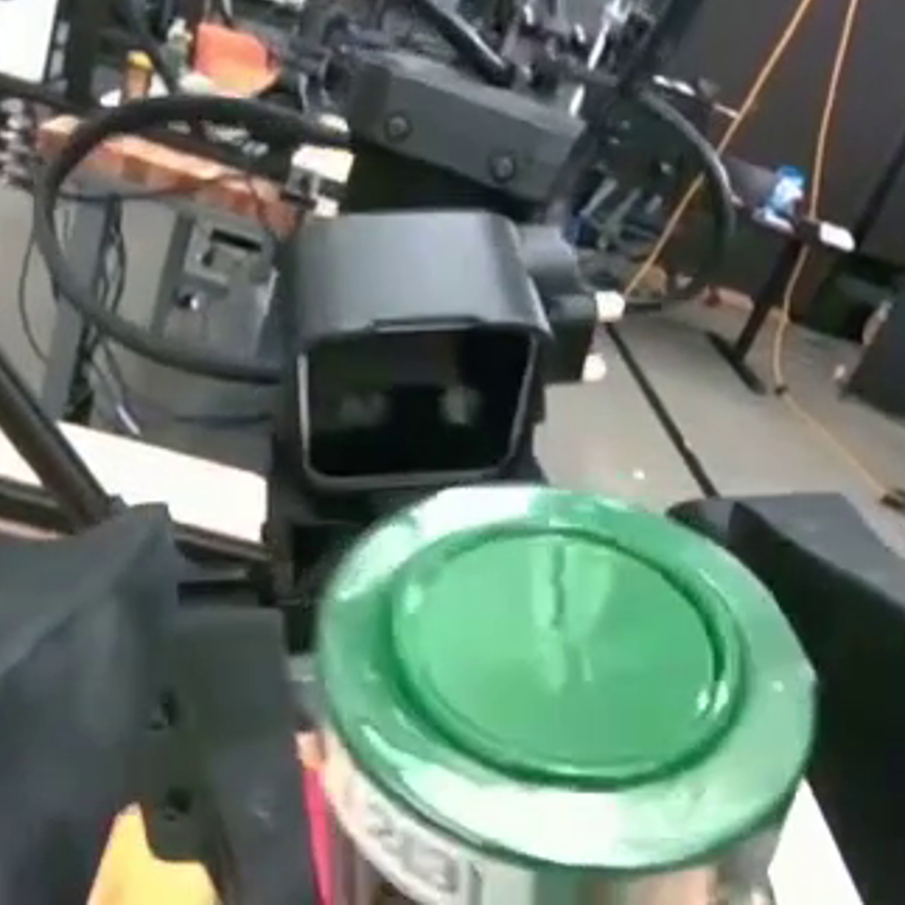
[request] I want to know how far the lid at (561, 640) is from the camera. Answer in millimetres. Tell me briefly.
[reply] Somewhere near 79 millimetres.
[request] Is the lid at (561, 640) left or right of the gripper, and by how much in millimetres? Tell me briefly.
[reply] For the lid at (561, 640): 5 millimetres to the right.
